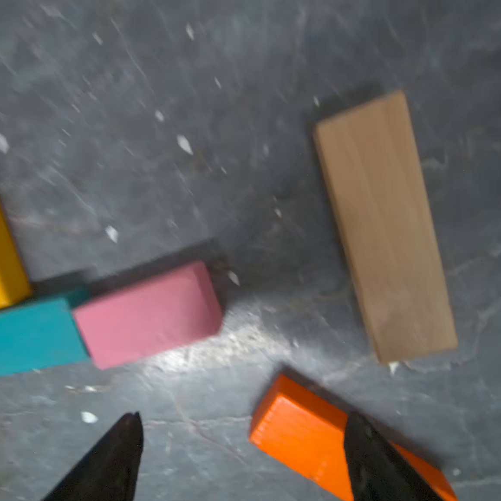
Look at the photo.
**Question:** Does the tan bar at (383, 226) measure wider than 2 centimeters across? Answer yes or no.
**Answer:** yes

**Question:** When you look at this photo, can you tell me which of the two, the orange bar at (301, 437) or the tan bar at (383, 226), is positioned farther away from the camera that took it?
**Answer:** The orange bar sits farther back.

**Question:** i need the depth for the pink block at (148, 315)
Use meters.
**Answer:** It's roughly 0.13 meters from the lens.

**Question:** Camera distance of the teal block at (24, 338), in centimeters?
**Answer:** Close to 14 centimeters.

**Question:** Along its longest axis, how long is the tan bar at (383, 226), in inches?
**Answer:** About 4 inches.

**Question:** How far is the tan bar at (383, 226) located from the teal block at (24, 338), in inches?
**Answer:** That's roughly 6 inches.

